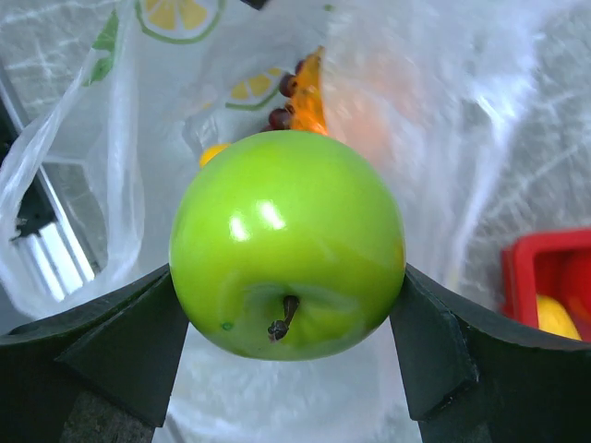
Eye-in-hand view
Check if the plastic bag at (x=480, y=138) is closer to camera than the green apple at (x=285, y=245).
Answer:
nope
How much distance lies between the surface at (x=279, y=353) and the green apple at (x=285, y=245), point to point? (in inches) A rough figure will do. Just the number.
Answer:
2
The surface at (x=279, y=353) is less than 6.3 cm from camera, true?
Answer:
nope
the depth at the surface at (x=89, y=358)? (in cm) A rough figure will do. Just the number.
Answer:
8
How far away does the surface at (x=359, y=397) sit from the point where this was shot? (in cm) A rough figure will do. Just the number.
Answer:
38
